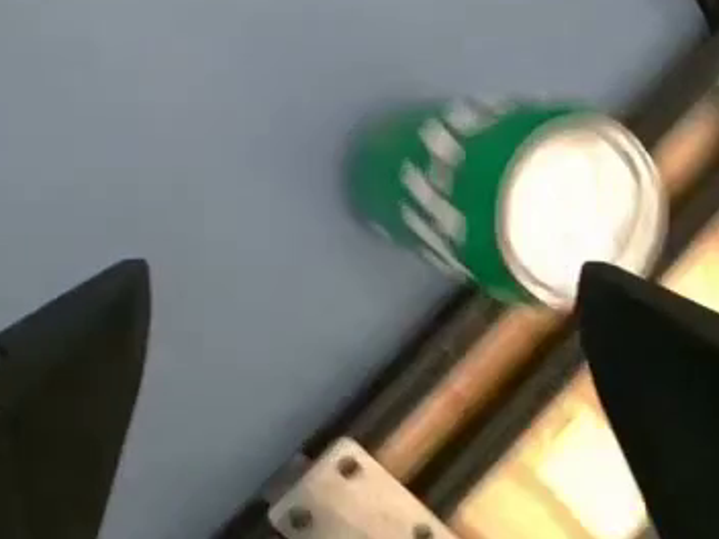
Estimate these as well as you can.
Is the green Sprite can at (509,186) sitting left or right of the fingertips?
right
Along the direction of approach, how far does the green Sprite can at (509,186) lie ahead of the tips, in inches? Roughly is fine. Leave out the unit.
2
